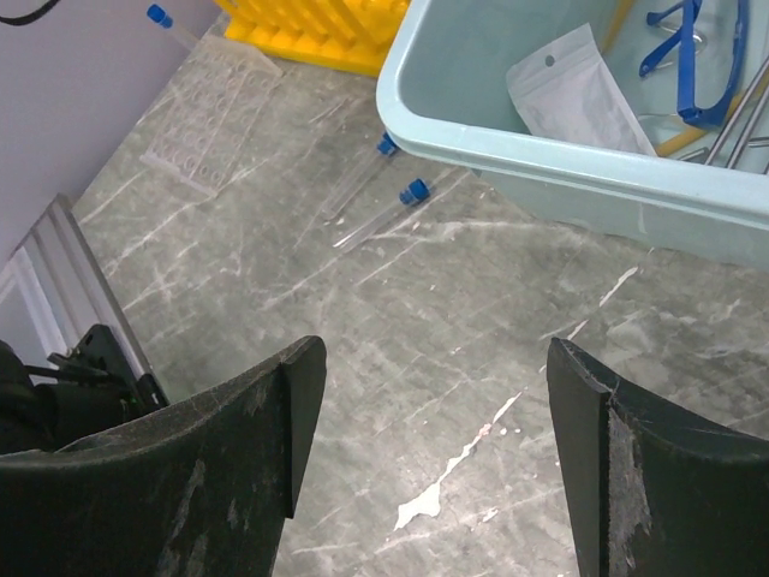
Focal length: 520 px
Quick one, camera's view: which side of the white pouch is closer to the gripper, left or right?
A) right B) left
B
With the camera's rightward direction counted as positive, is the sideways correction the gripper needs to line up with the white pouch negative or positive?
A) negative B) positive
B
